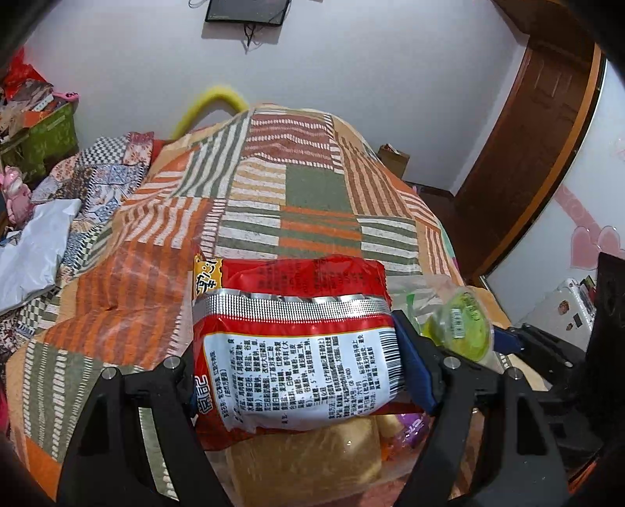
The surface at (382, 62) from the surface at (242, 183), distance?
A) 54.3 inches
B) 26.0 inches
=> A) 54.3 inches
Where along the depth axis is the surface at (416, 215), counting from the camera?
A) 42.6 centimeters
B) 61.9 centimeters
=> A) 42.6 centimeters
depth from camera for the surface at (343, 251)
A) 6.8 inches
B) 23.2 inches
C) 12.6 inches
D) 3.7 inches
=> C) 12.6 inches
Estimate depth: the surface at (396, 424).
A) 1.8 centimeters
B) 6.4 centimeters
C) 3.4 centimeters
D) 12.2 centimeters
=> D) 12.2 centimeters
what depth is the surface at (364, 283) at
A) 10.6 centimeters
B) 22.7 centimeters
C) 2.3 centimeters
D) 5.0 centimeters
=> A) 10.6 centimeters
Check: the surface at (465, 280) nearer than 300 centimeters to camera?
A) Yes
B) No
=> A) Yes
